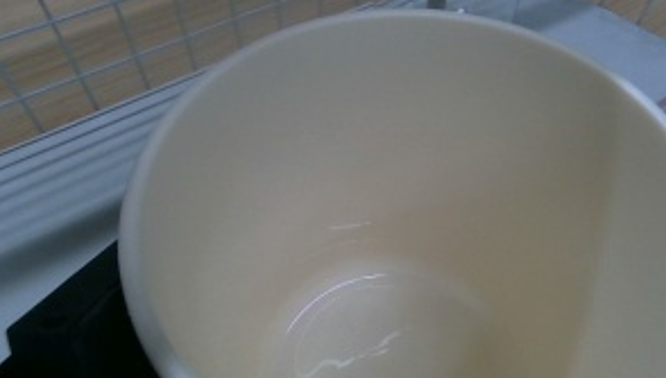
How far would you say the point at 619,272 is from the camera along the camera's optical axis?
0.271 ft

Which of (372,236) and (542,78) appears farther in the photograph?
(372,236)

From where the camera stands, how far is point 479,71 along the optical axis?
0.098 m

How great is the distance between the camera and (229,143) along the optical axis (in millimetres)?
92

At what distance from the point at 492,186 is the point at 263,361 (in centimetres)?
6.8

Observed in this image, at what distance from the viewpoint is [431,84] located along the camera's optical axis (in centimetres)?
10.1

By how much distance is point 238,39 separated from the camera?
0.290m

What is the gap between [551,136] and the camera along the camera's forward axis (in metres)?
0.096

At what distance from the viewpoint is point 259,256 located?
0.111 m

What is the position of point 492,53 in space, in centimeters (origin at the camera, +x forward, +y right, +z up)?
(9.6, 3.1, 2.6)

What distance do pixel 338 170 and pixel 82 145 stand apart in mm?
151

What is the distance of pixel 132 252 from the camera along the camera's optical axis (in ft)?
0.214

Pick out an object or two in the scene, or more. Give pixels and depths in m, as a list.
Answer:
- cup wall [413,227]: 0.132 m

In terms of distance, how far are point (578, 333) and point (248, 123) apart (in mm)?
74

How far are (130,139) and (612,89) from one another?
7.60 inches

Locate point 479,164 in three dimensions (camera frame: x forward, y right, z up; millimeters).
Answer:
(111, 33, 6)

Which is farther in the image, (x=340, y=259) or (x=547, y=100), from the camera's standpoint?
(x=340, y=259)

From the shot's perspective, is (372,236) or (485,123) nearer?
(485,123)
